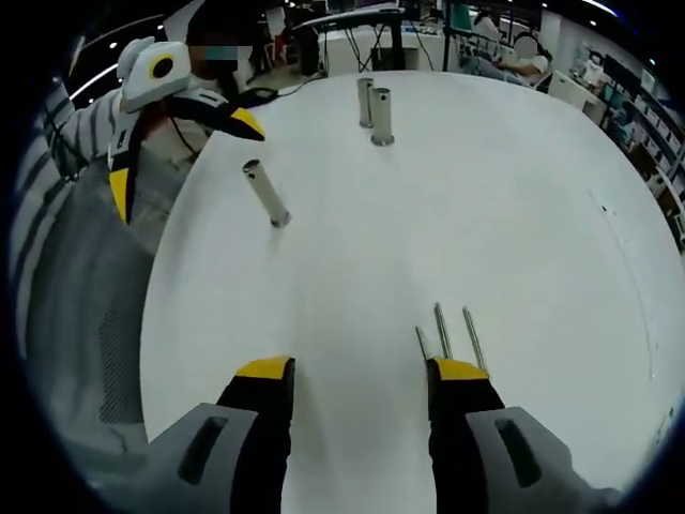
<question>I'd like the distance from the camera to point <450, 268>.</question>
<answer>15.2 cm</answer>
<question>Please report the distance between the lens and point <527, 331>.</question>
<answer>12.1 cm</answer>
<question>Need depth of point <542, 334> from the camera.</question>
<answer>11.7 cm</answer>
<question>If I drew a straight line from point <450, 268> to point <280, 290>, how long would it be?</question>
<answer>12.3 cm</answer>
<question>distance from camera to point <269, 157>?</question>
<answer>24.5 cm</answer>
<question>If I'm looking through this camera, how far away is point <277, 169>?</question>
<answer>22.9 cm</answer>
<question>How far is point <277, 169> away from point <542, 334>?</question>
<answer>29.4 cm</answer>
